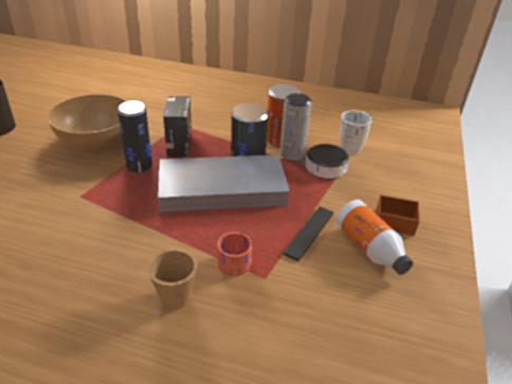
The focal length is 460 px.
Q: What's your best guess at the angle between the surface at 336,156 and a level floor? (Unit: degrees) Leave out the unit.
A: 0
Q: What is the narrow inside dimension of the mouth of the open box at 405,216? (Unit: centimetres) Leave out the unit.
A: 5.0
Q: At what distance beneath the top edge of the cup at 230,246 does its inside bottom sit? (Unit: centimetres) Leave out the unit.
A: 3.9
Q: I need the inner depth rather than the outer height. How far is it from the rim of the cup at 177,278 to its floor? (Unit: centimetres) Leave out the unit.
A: 6.3
